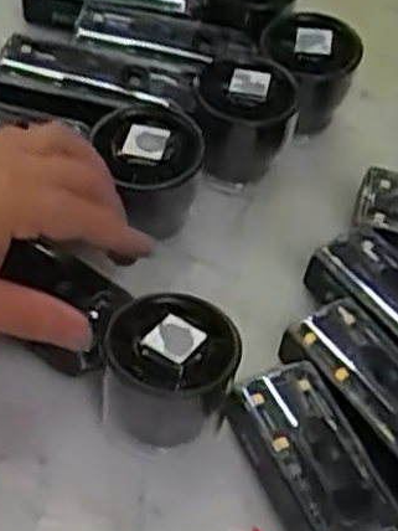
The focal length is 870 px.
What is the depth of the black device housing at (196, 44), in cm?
53.7
